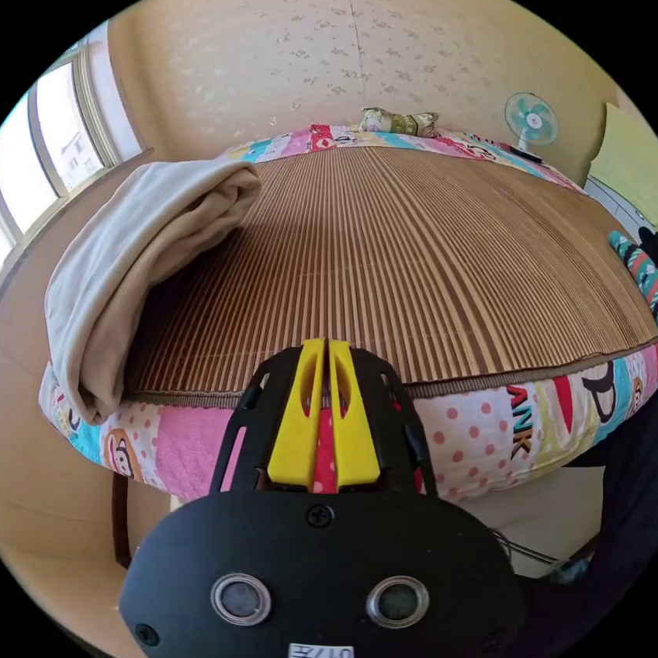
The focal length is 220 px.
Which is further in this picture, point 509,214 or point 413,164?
point 413,164

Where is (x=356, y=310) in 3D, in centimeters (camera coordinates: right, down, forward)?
(2.9, -1.9, 22.9)

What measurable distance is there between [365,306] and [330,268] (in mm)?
79

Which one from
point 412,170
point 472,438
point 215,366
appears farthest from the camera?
point 412,170

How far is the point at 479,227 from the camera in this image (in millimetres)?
316

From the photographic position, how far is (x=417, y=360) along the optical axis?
186mm

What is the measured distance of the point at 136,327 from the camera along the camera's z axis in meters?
0.226

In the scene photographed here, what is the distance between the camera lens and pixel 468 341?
0.191 m

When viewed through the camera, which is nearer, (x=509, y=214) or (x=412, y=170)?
(x=509, y=214)

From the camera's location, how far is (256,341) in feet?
0.736

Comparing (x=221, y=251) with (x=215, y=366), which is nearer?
(x=215, y=366)

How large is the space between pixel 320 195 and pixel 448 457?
490 mm

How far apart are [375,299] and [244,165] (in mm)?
277

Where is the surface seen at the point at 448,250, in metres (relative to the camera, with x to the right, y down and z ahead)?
(0.166, -0.113, 0.275)

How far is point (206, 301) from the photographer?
0.275m

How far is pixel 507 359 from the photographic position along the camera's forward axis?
17.3cm

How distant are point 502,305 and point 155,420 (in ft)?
1.362

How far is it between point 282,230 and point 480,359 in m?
0.337

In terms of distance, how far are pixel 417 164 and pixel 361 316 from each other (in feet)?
2.065

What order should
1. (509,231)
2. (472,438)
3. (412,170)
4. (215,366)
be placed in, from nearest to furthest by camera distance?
(472,438) < (215,366) < (509,231) < (412,170)

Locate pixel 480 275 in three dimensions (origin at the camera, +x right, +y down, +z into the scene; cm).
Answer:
(19.4, -7.1, 24.1)

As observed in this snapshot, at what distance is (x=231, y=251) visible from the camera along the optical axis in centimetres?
33.7

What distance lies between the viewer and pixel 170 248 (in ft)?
0.752
